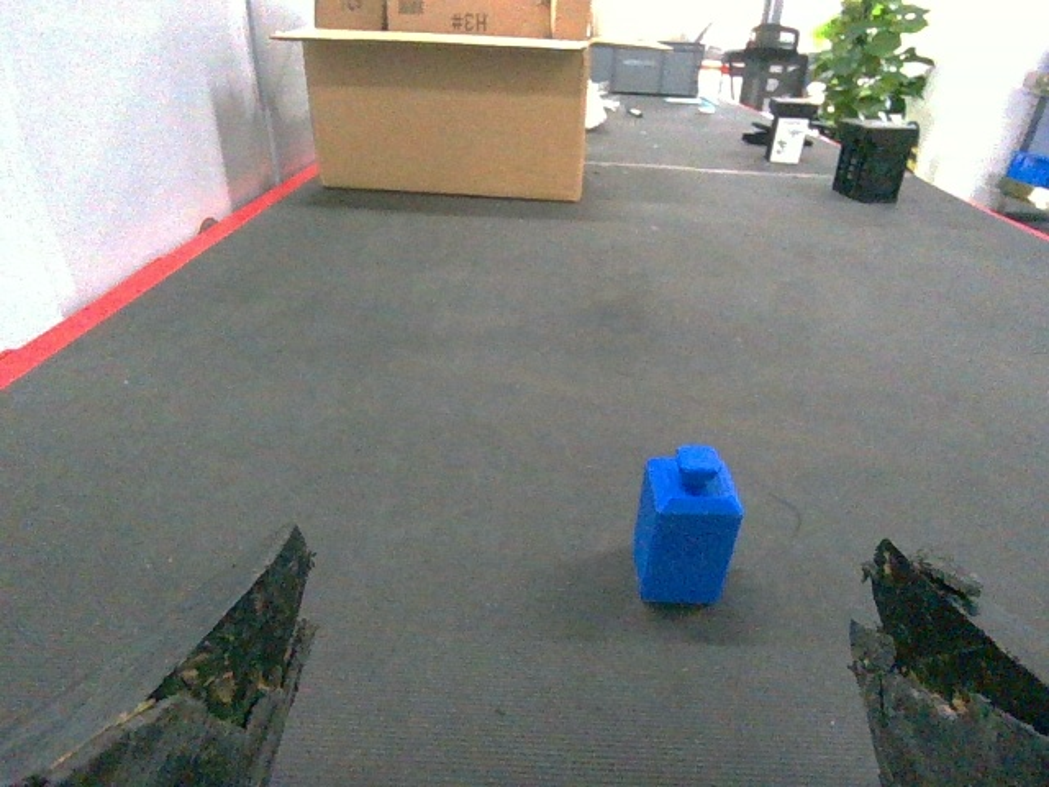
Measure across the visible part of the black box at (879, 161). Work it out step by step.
True size ≈ 12.6 cm
Opposite edges: (840, 158), (905, 164)
Apparent size = √((905 − 840)² + (164 − 158)²) = 65 px
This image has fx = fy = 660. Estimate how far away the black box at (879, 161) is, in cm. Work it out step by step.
Distance = focal length × true size / apparent size = 660 × 12.6 / 65 = 127.9 cm
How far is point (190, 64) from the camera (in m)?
0.910
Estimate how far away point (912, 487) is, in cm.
47.8
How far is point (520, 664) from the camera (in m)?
0.340
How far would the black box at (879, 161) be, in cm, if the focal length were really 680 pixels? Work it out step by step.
Distance = focal length × true size / apparent size = 680 × 12.6 / 65 = 131.8 cm
